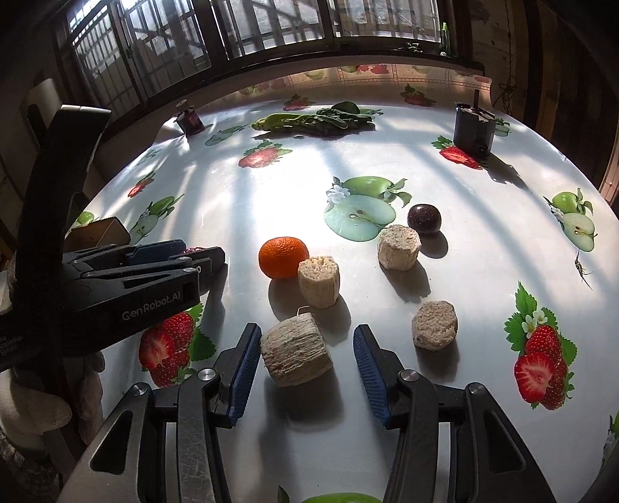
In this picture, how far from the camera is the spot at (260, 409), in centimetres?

roughly 11.2 centimetres

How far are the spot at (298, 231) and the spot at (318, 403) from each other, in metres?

roughly 0.128 metres

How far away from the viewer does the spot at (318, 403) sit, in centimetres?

roughly 11.0 centimetres

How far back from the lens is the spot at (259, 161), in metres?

roughly 0.281 metres

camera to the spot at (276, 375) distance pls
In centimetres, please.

roughly 10.2 centimetres

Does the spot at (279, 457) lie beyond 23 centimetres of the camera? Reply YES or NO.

NO

